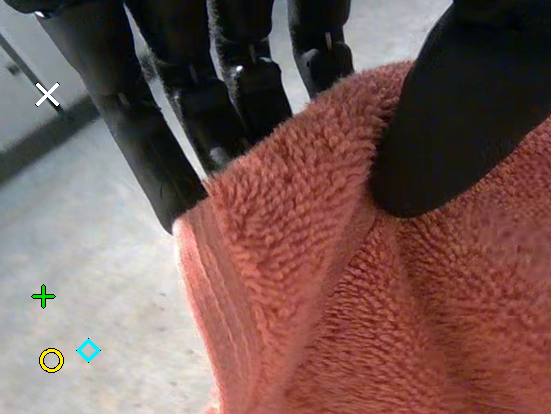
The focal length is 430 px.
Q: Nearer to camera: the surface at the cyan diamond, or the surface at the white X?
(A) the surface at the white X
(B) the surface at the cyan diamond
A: (B) the surface at the cyan diamond
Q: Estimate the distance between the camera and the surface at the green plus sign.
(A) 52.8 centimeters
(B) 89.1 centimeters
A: (B) 89.1 centimeters
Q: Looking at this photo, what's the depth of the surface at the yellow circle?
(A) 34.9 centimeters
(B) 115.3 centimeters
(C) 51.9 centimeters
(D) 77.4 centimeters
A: (D) 77.4 centimeters
